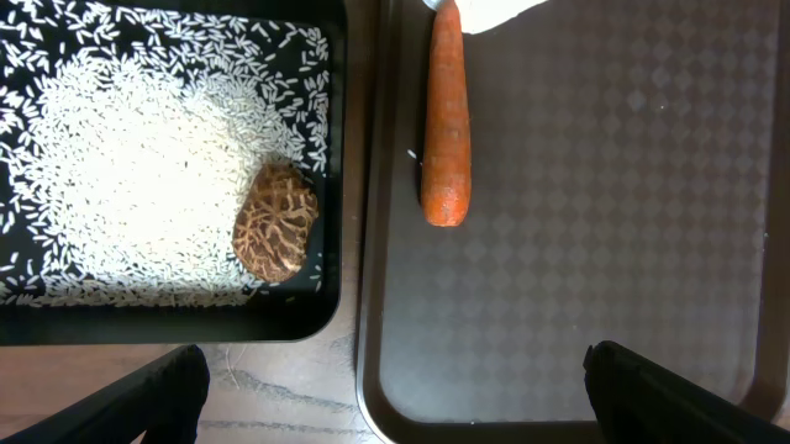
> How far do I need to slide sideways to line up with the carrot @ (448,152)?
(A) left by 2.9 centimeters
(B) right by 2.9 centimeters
B
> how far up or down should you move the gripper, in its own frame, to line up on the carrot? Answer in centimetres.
up by 0.9 centimeters
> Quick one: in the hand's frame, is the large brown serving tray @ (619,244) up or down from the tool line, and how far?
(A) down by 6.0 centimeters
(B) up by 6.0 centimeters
A
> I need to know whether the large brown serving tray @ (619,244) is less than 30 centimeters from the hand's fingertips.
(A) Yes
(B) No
A
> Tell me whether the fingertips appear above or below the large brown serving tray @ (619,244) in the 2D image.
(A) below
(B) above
A
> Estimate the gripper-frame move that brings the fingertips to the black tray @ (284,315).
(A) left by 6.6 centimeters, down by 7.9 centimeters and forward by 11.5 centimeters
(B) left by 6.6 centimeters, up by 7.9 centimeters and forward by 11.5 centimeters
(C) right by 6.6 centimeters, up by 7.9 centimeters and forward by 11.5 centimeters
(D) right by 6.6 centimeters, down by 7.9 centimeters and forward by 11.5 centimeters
A
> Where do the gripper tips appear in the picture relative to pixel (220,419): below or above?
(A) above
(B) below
A
